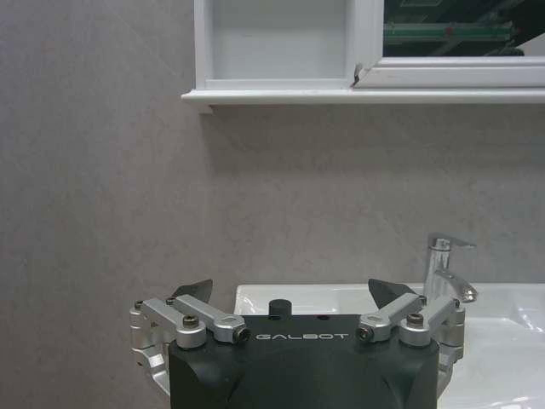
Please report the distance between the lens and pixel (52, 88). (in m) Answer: 0.555 m
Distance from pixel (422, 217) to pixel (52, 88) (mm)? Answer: 722 mm
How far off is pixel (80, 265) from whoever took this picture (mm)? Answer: 605 mm
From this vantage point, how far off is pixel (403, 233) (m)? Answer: 0.677 m
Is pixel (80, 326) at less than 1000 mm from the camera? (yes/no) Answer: yes
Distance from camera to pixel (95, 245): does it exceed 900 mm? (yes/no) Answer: no
